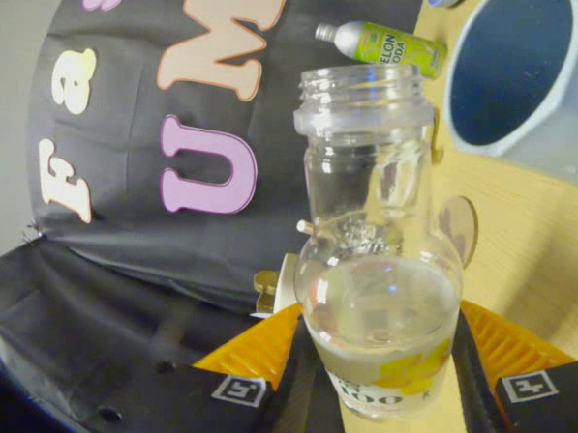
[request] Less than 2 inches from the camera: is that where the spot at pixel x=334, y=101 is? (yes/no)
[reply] no
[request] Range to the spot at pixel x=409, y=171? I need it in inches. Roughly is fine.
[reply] about 3 inches
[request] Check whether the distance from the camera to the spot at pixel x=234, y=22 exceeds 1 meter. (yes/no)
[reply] no
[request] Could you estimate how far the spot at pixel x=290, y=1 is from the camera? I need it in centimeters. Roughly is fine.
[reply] about 63 centimeters
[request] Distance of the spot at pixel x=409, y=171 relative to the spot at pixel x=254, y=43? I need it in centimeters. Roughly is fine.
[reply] about 78 centimeters
